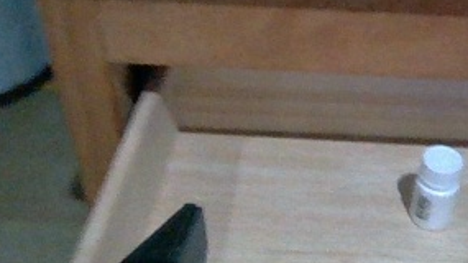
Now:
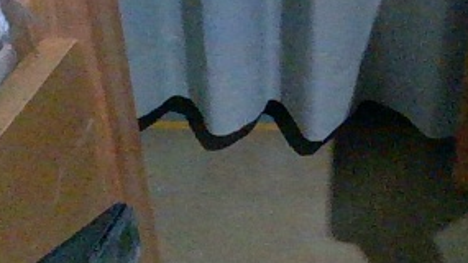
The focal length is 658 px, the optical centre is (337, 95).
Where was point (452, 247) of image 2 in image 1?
hidden
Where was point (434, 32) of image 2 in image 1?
hidden
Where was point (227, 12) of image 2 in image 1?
hidden
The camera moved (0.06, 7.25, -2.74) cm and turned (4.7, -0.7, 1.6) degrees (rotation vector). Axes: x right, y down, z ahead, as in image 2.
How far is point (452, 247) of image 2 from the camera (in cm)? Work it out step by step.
Same point in image 1: hidden, so can't triangulate
Estimated depth ≈ 80.6 cm
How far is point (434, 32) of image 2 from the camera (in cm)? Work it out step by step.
Same point in image 1: hidden, so can't triangulate
Estimated depth ≈ 85.1 cm
